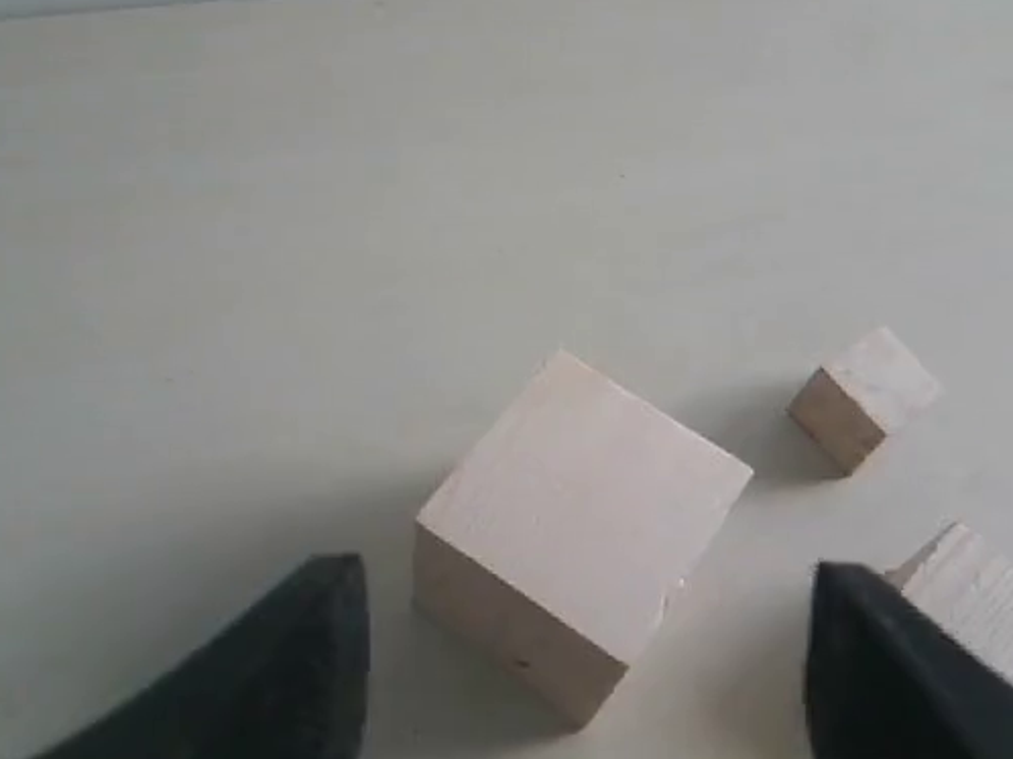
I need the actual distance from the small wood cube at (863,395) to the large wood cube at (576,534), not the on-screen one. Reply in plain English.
Somewhere around 0.154m.
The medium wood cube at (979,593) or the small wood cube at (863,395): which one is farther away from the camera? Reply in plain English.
The small wood cube.
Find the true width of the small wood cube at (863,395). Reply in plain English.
Probably around 0.053m.
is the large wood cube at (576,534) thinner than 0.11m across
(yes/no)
yes
